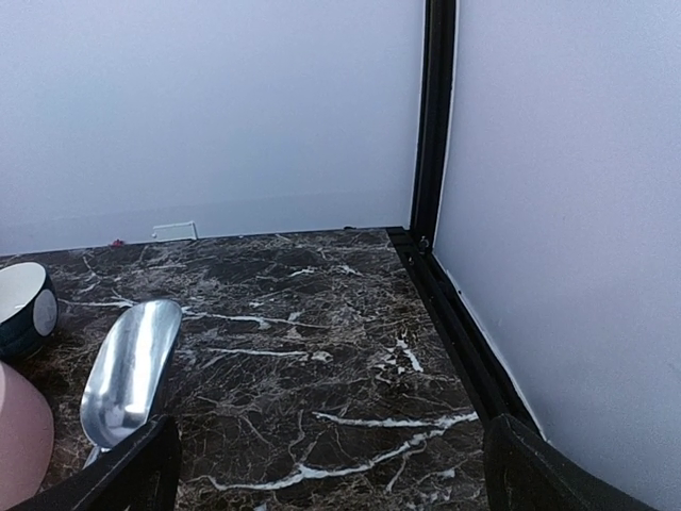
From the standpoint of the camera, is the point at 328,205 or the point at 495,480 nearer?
the point at 495,480

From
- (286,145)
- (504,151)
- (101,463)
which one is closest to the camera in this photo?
(101,463)

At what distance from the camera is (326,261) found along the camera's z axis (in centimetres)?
40.9

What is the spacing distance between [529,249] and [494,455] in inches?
9.63

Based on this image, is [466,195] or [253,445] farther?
[466,195]

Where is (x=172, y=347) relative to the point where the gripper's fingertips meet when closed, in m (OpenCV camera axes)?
(-0.102, 0.007, 0.122)

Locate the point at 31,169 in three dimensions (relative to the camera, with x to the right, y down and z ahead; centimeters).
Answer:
(-43.9, -12.7, 40.0)

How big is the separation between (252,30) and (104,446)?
1.426 feet

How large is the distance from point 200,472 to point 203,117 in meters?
0.39

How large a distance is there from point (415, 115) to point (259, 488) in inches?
17.43

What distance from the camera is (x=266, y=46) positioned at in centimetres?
38.1

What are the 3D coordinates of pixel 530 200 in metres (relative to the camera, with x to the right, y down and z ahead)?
(0.172, -0.048, 0.280)

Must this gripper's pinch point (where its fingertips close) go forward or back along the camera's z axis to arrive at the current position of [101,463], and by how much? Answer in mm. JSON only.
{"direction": "back", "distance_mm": 31}

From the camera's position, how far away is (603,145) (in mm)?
187

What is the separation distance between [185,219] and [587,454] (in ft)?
1.71

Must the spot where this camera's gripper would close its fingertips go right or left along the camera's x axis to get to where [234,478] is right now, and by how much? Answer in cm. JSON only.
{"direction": "left", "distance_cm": 6.0}

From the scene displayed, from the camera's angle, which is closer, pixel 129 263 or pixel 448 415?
pixel 448 415

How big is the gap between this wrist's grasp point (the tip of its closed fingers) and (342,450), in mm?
140

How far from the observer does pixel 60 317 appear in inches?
12.29

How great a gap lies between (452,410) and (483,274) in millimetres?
180

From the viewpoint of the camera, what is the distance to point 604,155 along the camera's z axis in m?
0.19

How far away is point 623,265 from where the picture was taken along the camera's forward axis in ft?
0.59

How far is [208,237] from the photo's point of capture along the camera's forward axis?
49.7 cm

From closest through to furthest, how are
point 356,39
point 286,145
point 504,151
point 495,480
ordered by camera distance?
point 495,480, point 504,151, point 356,39, point 286,145

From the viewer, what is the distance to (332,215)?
1.655 feet

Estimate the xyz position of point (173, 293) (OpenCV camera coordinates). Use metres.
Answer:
(-0.163, 0.038, 0.356)

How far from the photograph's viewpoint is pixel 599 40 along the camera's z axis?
0.551ft
